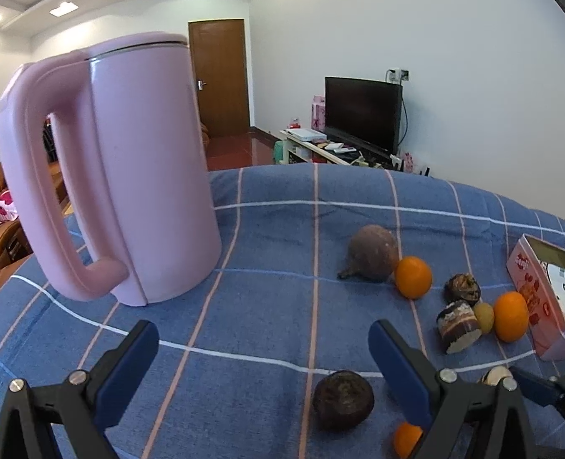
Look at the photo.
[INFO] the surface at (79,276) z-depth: 11.6 centimeters.
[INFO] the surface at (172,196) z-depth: 17.9 centimeters.
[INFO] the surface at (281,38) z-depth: 253.1 centimeters.
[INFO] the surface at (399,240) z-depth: 25.6 centimeters.
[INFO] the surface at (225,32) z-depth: 314.7 centimeters.
